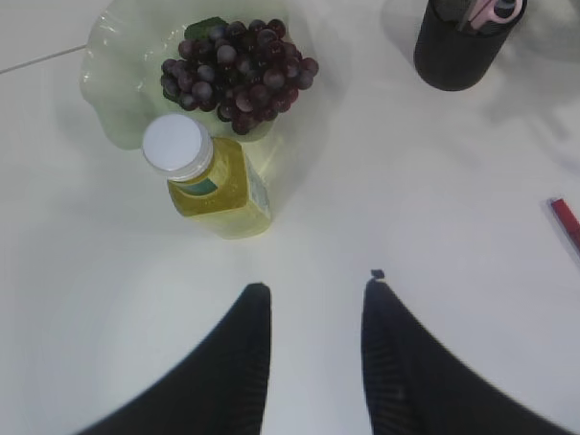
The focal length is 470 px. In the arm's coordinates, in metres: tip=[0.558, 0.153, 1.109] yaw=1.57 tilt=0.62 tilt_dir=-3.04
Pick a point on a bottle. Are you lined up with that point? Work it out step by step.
Bottle: pixel (220, 188)
Where the gripper would land, going straight down: (336, 317)
Offset right in the picture ≈ -0.082 m
Offset up in the picture ≈ 0.091 m
Picture right, in the arm's axes = (cos(yaw), sin(yaw)) = (cos(1.57), sin(1.57)) = (0.001, 1.000)
Picture up, in the arm's axes = (-sin(yaw), cos(yaw)) = (-1.000, 0.001)
Move = offset right · picture right + offset up · picture up = -0.082 · (0.001, 1.000) + 0.091 · (-1.000, 0.001) = (-0.091, -0.082) m
Goal = tip + move = (0.558, 0.153) + (-0.091, -0.082) = (0.467, 0.071) m
Length of the move = √((-0.091)² + (-0.082)²) = 0.122 m
Lined up (within 0.02 m)? 0.122 ≥ 0.02, so no
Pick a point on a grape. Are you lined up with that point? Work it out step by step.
Grape: pixel (239, 72)
Where the gripper would land, going straight down: (336, 317)
Offset right in the picture ≈ -0.092 m
Offset up in the picture ≈ 0.226 m
Picture right, in the arm's axes = (cos(yaw), sin(yaw)) = (cos(1.57), sin(1.57)) = (0.001, 1.000)
Picture up, in the arm's axes = (-sin(yaw), cos(yaw)) = (-1.000, 0.001)
Move = offset right · picture right + offset up · picture up = -0.092 · (0.001, 1.000) + 0.226 · (-1.000, 0.001) = (-0.226, -0.092) m
Goal = tip + move = (0.558, 0.153) + (-0.226, -0.092) = (0.332, 0.061) m
Length of the move = √((-0.226)² + (-0.092)²) = 0.244 m
Lined up (within 0.02 m)? 0.244 ≥ 0.02, so no
